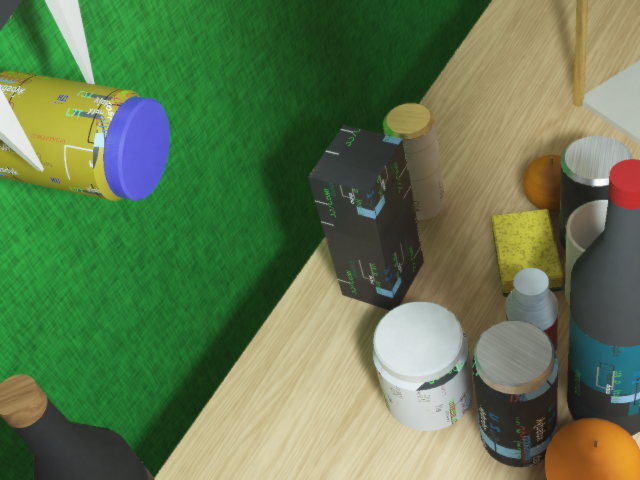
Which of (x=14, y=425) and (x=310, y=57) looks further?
(x=310, y=57)

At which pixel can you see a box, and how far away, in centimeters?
(368, 216), 82.7 centimeters

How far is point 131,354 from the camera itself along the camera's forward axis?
1170 millimetres

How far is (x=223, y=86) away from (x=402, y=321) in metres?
0.493

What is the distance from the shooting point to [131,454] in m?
0.673

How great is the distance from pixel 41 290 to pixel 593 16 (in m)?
0.769

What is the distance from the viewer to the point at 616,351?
27.50 inches

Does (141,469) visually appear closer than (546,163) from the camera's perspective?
Yes

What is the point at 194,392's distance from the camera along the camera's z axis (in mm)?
1327

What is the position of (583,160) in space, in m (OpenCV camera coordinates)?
(0.250, -0.075, 0.858)

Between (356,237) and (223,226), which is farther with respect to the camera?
(223,226)

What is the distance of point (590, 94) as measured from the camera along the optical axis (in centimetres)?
107.4

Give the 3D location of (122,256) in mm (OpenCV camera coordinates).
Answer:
(-239, 20, 1097)

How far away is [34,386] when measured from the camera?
58.5 cm

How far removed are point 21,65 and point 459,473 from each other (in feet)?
1.862

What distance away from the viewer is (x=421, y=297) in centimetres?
94.3

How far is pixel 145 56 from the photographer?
1.028 meters

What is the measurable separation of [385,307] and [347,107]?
60.3 cm
